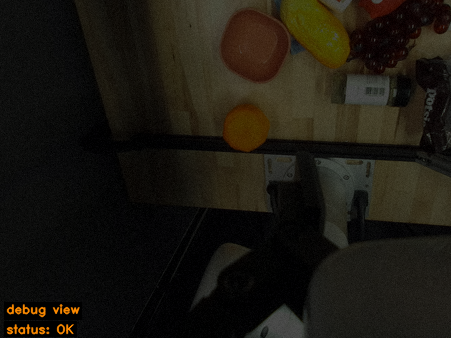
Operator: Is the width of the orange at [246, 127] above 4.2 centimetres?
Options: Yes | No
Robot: Yes
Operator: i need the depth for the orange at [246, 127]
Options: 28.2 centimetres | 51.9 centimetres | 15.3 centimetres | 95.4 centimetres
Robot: 51.9 centimetres
